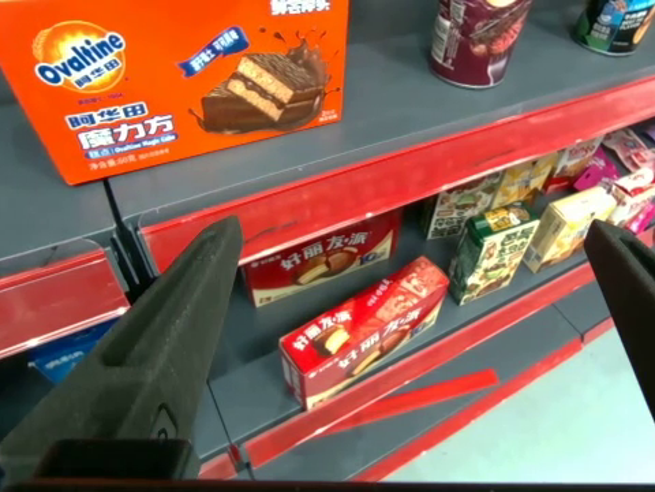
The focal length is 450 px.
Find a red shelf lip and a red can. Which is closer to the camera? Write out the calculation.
Red shelf lip: at (15, 312), depth ≈ 22.1 cm
Red can: at (479, 25), depth ≈ 32.3 cm
Compare the depths: 22.1 < 32.3
Answer: red shelf lip
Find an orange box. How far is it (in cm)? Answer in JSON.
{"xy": [156, 84], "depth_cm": 23.3}
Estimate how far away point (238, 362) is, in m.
0.627
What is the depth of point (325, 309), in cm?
69.4
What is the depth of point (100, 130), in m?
0.235
